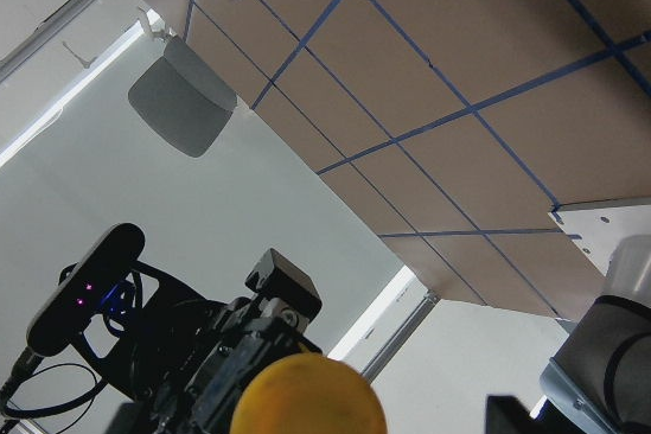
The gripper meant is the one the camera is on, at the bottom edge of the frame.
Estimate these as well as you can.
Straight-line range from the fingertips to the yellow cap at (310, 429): 27 millimeters.
